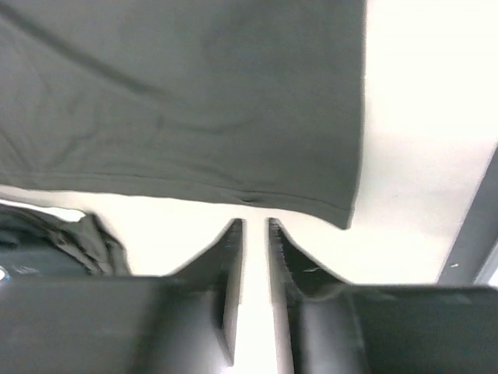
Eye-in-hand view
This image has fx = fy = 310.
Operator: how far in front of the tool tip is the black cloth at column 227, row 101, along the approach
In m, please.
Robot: Approx. 0.109 metres.
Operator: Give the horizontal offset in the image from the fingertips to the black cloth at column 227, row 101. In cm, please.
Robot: It comes to 2.1 centimetres left.
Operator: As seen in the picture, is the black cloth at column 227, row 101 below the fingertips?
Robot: No.
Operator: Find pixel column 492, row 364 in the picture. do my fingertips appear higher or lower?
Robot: The fingertips are higher in the picture.
